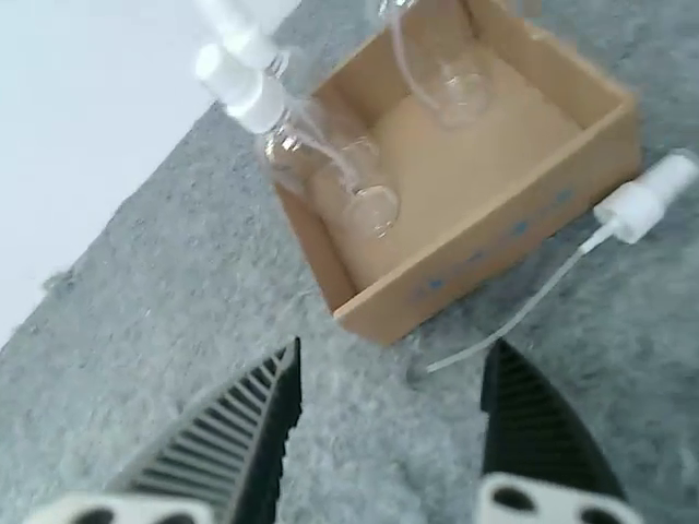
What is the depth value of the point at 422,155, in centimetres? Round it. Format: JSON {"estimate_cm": 27}
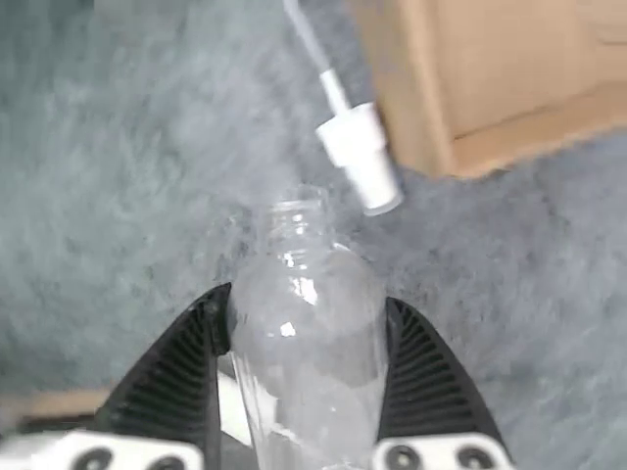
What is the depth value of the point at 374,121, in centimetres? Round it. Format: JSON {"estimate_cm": 19}
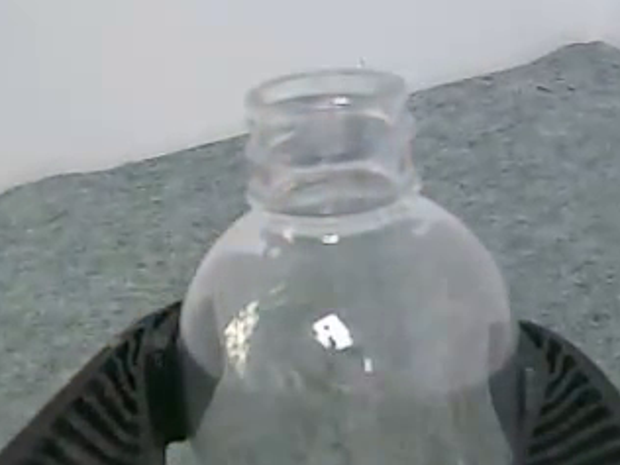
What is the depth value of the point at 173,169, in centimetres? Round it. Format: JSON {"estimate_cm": 53}
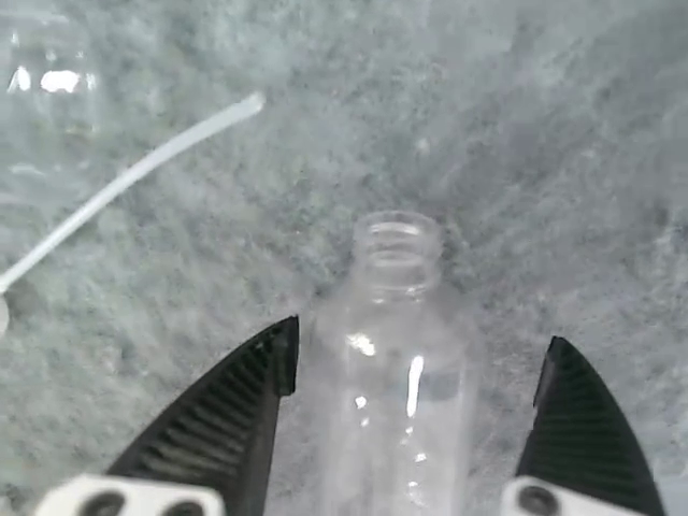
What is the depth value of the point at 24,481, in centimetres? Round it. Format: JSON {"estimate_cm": 18}
